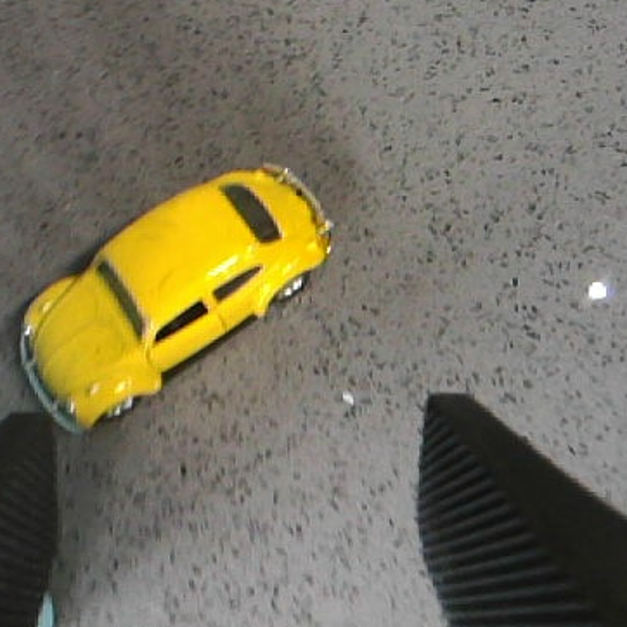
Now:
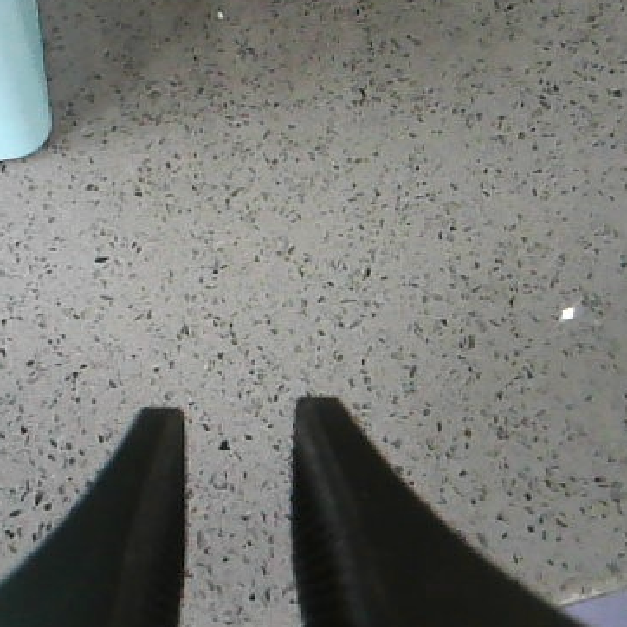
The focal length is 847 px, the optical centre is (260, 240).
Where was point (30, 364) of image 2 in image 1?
out of view
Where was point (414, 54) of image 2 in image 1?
[378, 324]
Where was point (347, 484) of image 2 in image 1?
on the gripper
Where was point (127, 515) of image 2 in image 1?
on the gripper
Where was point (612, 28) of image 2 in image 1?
[556, 208]
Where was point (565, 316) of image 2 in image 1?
out of view
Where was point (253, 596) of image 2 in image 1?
out of view
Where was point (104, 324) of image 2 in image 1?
out of view
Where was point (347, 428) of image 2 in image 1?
on the gripper
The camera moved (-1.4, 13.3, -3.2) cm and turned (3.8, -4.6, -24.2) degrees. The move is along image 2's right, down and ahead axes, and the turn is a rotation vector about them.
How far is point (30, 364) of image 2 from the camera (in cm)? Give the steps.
In image 1: out of view, so can't triangulate
Depth ≈ 25.8 cm
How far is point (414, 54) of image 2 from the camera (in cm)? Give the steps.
In image 1: (378, 324)
Lens distortion: small
With the camera's turn undone = (378, 324) rotated by (-3.8, 4.6, 24.2) degrees = (390, 437)
Parallax in y = 437 - 54 = 383 px
Pixels from centre = 437 - 240 = 197 px
Depth = (focal length * move down - pixels from centre * move ahead) / parallax = (847 * 13.3 - 197 * (-3.2)) / 383 = (11265.1 - (-630.4)) / 383 = 11895.5 / 383 = 31.1 cm
